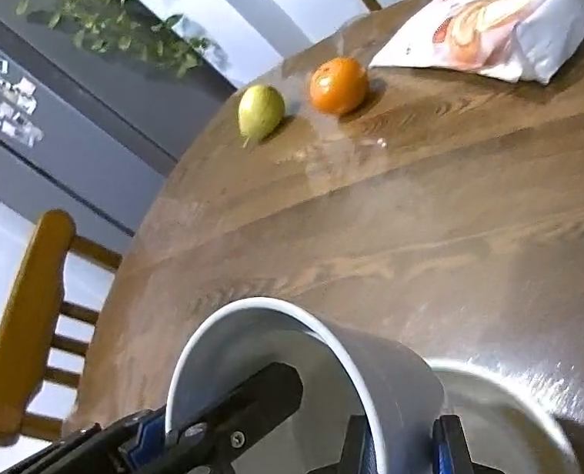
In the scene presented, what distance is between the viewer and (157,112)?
4.594ft

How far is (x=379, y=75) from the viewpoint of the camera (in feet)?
1.558

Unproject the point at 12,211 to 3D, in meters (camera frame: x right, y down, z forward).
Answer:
(-1.194, -0.147, 1.766)

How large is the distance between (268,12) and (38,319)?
1174 millimetres

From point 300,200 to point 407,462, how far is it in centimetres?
35.3

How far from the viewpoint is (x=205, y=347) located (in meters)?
0.140

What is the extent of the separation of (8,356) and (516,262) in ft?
2.344

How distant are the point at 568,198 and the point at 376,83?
275 millimetres

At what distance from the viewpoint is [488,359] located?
0.226m

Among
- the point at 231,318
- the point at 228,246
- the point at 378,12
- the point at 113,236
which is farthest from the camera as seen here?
the point at 113,236

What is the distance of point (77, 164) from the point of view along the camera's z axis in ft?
4.648

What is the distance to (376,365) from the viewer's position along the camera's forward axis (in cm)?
10.9

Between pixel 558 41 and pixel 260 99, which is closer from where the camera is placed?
pixel 558 41

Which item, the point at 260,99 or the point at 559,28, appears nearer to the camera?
the point at 559,28

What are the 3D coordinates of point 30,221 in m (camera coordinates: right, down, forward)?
(-1.125, -0.105, 1.811)

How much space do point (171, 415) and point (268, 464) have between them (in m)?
0.043

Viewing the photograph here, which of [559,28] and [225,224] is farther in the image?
[225,224]

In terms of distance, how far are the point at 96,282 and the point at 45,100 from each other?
101.6cm

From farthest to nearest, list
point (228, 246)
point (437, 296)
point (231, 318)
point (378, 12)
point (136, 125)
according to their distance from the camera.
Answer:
point (136, 125) > point (378, 12) > point (228, 246) > point (437, 296) > point (231, 318)

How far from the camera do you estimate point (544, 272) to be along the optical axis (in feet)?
0.755

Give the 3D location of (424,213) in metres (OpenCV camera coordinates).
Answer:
(0.090, -0.017, 0.319)

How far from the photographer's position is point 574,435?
17.3 cm

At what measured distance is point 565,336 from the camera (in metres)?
0.202
